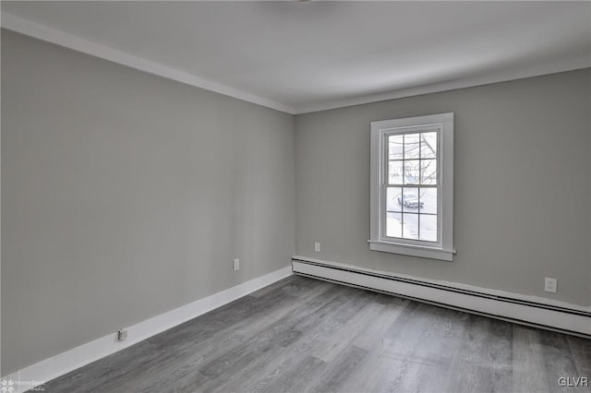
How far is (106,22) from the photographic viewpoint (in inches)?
82.9

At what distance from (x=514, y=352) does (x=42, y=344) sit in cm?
350

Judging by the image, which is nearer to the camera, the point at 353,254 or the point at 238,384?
the point at 238,384

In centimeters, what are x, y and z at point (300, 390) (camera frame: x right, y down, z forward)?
(3, 128, 207)

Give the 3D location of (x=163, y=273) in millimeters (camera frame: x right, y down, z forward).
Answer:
(-1226, 718, 2943)

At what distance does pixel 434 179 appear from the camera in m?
3.54

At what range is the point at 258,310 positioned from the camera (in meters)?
3.36

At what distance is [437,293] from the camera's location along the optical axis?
3.46 m

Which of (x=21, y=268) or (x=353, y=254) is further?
(x=353, y=254)

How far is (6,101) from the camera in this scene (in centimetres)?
200

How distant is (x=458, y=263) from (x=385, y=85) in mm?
2085

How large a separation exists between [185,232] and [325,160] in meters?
2.11

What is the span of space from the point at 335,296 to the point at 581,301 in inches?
89.1

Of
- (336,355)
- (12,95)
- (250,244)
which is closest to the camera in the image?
(12,95)

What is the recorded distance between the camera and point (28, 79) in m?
2.09

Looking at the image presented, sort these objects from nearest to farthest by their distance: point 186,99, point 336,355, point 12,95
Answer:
point 12,95, point 336,355, point 186,99

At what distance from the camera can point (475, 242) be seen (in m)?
3.28

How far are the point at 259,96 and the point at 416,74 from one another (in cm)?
180

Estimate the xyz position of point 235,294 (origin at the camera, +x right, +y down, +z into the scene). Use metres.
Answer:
(-0.69, 1.14, 3.67)

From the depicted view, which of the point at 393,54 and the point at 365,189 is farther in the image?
the point at 365,189

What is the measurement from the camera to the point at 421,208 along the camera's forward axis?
3.65 meters

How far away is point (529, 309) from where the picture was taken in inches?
116

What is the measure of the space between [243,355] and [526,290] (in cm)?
269
